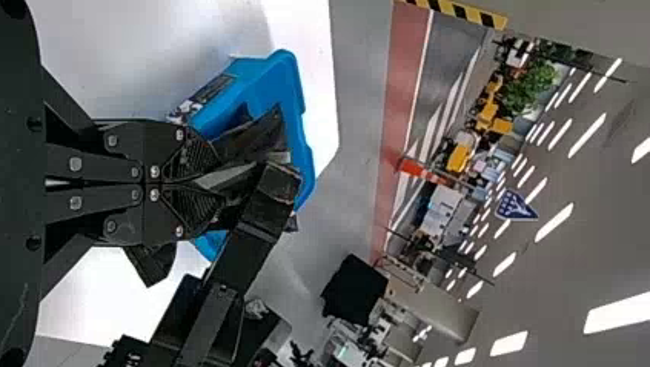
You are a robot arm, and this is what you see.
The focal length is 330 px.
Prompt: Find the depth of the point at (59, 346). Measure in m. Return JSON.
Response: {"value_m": 1.31}

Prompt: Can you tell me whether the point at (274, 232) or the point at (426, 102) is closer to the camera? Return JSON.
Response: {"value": "point at (274, 232)"}

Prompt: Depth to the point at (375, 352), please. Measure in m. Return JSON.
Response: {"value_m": 5.70}

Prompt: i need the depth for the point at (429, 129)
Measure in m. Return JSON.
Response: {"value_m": 5.88}

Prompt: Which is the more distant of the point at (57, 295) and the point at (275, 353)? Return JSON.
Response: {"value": "point at (275, 353)"}

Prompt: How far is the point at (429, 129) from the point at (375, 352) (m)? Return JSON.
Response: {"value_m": 3.99}

